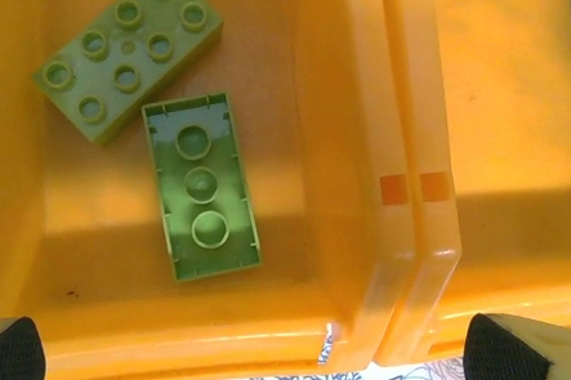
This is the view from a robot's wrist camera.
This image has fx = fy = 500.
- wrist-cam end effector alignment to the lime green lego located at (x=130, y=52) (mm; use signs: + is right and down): -41, -28
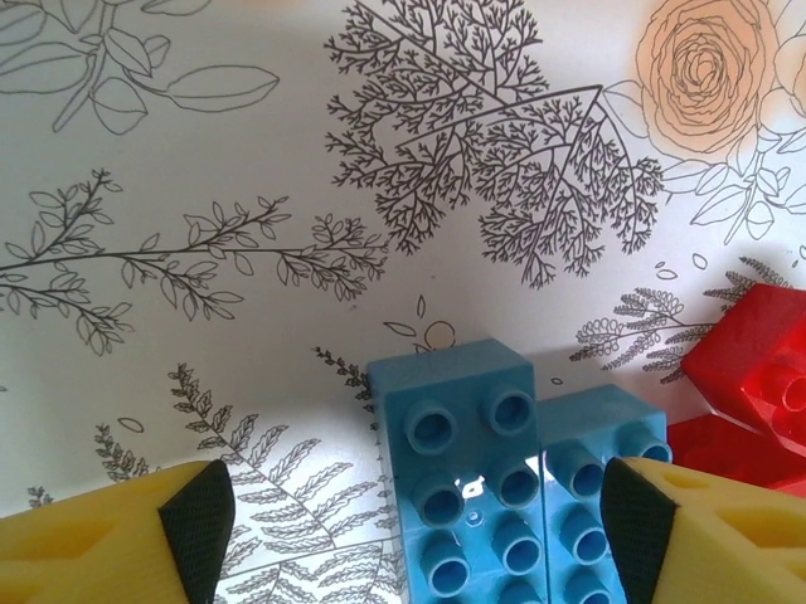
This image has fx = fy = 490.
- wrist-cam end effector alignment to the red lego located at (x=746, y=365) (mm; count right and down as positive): +81, -6
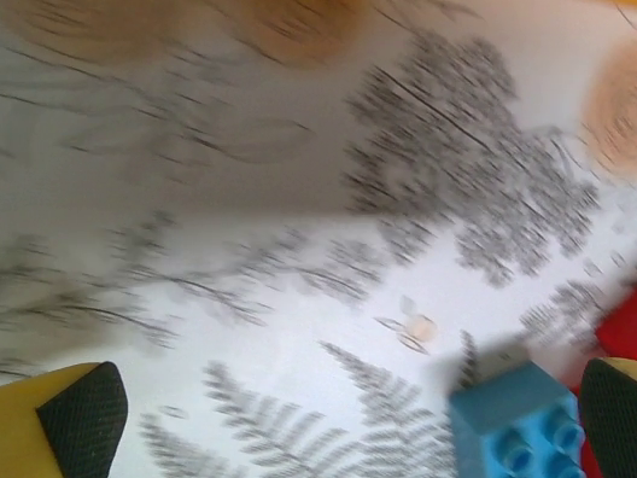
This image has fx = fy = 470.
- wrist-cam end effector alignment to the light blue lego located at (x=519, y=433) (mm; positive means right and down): +47, +39
